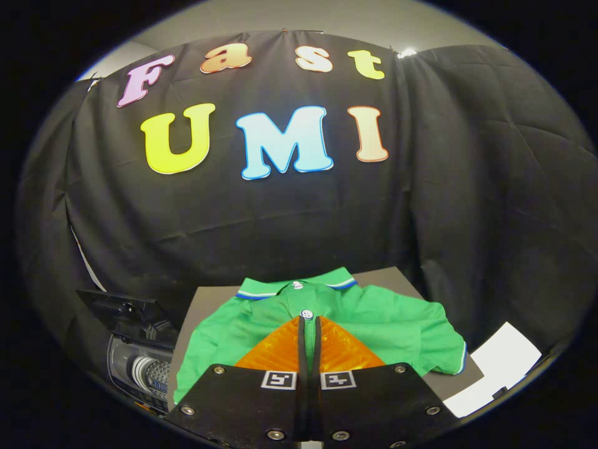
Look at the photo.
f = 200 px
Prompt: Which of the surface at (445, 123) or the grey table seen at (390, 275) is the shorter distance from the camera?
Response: The grey table seen at (390, 275)

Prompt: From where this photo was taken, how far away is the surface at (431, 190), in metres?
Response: About 0.747 metres

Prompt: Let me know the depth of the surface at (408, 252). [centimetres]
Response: About 95.9 centimetres

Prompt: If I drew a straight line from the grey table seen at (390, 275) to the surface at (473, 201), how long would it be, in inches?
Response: About 24.9 inches

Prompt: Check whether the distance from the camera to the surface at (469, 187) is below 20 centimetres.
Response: No

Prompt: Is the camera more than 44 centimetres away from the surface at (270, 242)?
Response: Yes

